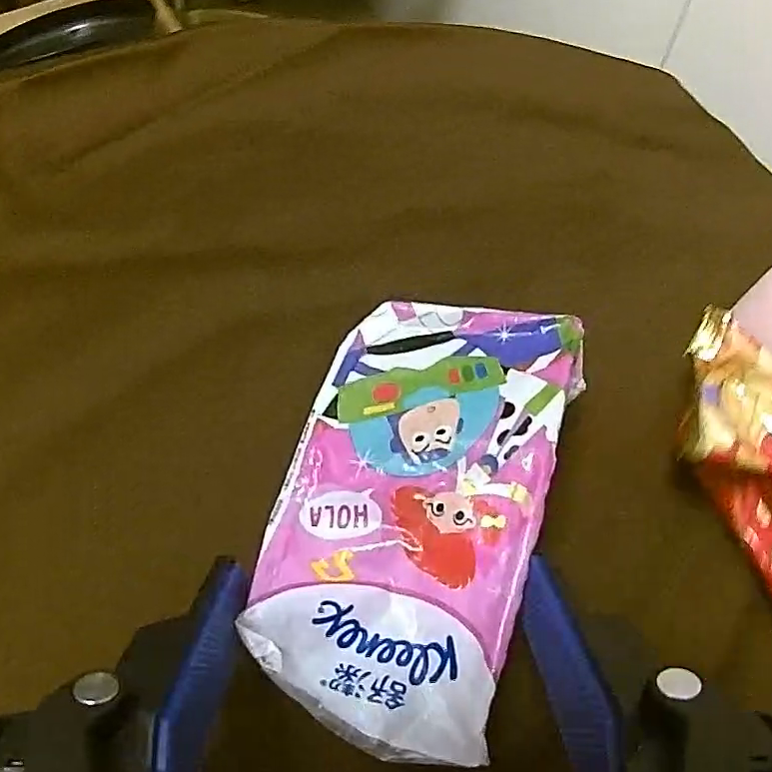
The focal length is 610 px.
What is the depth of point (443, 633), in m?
0.11
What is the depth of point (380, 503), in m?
0.13
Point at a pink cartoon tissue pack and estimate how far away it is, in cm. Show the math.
Position in the image: (400, 533)
Edges: (283, 487), (531, 551)
Apparent span = √((531 - 283)² + (551 - 487)²) = 256 px
Actual span ≈ 5.5 cm
Depth = focal length × actual span / apparent span = 610 × 5.5 / 256 = 13.1 cm
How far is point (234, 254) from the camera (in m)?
0.18
